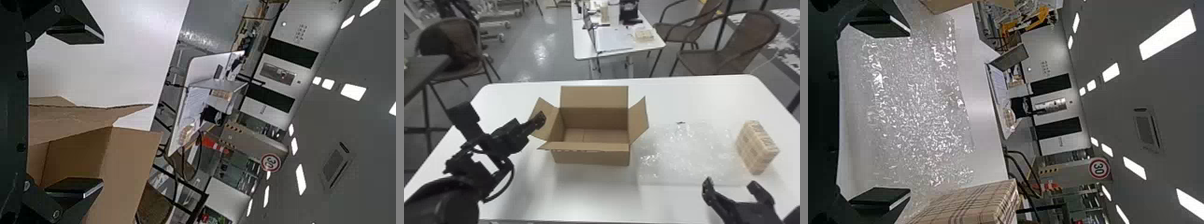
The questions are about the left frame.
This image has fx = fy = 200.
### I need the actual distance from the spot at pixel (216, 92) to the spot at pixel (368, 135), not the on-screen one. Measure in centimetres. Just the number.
285.8

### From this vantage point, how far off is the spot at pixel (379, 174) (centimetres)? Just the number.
241.4

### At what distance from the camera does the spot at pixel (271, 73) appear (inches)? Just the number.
324.8

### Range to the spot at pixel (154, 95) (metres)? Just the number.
0.537

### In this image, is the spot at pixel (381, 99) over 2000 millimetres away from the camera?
yes

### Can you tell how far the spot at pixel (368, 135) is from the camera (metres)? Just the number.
2.948

